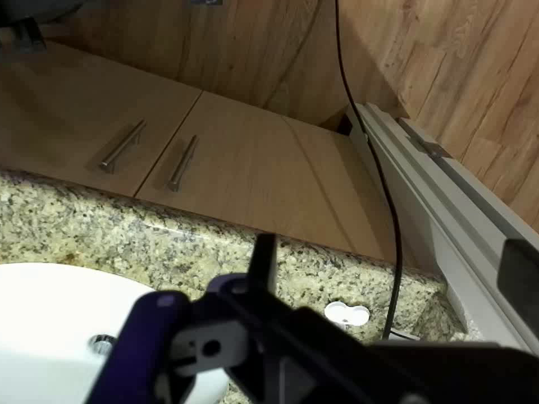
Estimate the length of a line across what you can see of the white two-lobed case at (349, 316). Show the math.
Physical size ≈ 6.6 cm
Endpoints: (323, 311), (368, 320)
Size in the image = √((368 - 323)² + (320 - 311)²) = 46 px
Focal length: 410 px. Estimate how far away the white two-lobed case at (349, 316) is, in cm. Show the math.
Depth = focal length × physical size / size in the image = 410 × 6.6 / 46 = 58.8 cm
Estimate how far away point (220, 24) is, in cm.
123.9
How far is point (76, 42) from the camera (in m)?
1.215
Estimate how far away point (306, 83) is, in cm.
134.2
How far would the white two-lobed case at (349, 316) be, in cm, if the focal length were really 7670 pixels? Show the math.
Depth = focal length × physical size / size in the image = 7670 × 6.6 / 46 = 1100.5 cm
